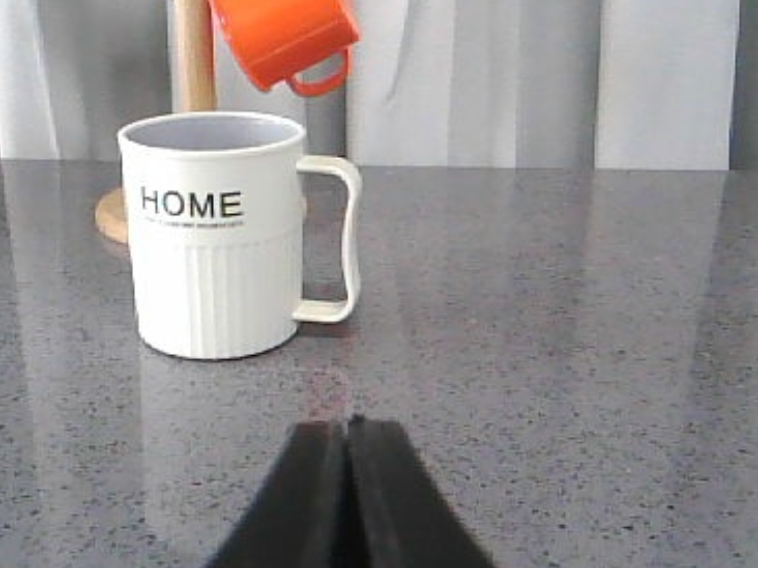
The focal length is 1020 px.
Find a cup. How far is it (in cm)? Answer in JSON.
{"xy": [218, 237], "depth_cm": 42.8}
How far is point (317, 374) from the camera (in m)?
0.44
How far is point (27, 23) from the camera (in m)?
0.76
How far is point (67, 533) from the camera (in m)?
0.34
